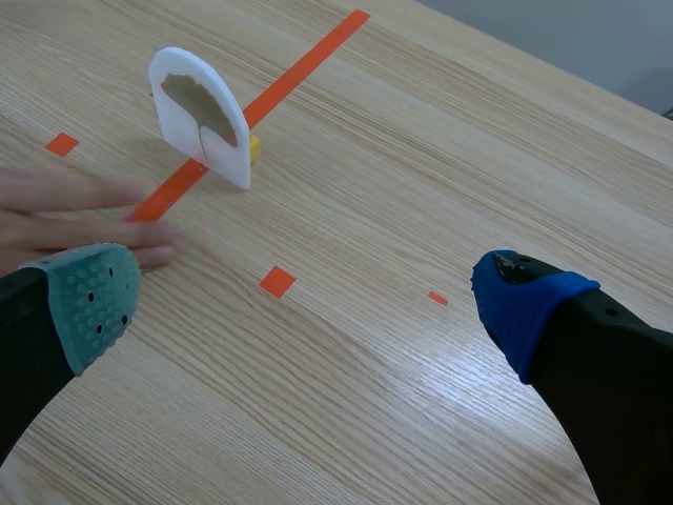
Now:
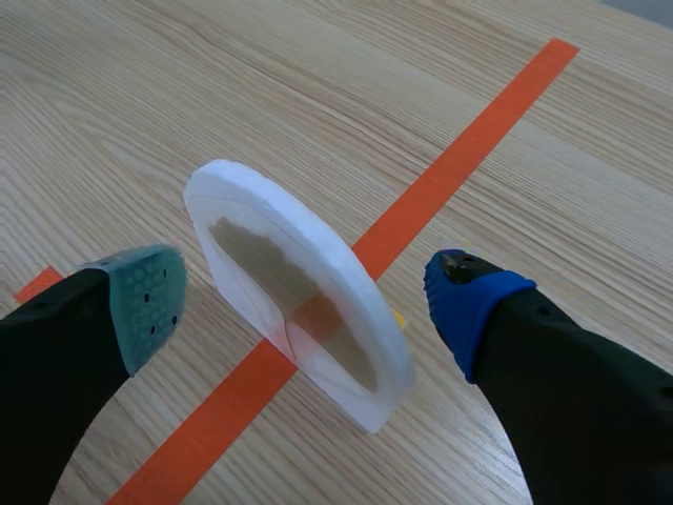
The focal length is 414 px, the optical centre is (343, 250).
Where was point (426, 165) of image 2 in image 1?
[276, 78]
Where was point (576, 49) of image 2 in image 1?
[368, 16]
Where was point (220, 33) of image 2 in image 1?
[145, 2]
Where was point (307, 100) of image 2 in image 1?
[206, 44]
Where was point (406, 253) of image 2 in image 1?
[263, 119]
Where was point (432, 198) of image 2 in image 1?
[278, 94]
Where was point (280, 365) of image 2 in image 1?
[198, 168]
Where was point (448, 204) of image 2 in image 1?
[287, 97]
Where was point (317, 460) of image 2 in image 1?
[219, 202]
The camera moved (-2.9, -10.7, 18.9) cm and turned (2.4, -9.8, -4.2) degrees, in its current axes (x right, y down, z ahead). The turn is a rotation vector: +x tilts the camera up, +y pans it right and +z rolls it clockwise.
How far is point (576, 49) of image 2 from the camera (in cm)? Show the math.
In image 1: (368, 16)
Lens distortion: small
With the camera's turn undone = (368, 16) rotated by (-2.4, 9.8, 4.2) degrees = (456, 37)
Parallax in x = 456 - 576 = -120 px
Pixels from centre = 456 - 343 = 113 px
Depth = (focal length * move right - pixels from centre * move ahead) / parallax = (414 * (-2.9) - 113 * 18.9) / (-120) = (-1200.6 - 2135.7) / (-120) = -3336.3 / (-120) = 27.8 cm
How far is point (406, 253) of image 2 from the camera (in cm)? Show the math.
In image 1: (263, 119)
Lens distortion: small
With the camera's turn undone = (263, 119) rotated by (-2.4, 9.8, 4.2) degrees = (344, 137)
Parallax in y = 137 - 253 = -116 px
Pixels from centre = 137 - 250 = -113 px
Depth = (focal length * move down - pixels from centre * move ahead) / parallax = (414 * (-10.7) - (-113) * 18.9) / (-116) = (-4429.8 - (-2135.7)) / (-116) = -2294.1 / (-116) = 19.8 cm
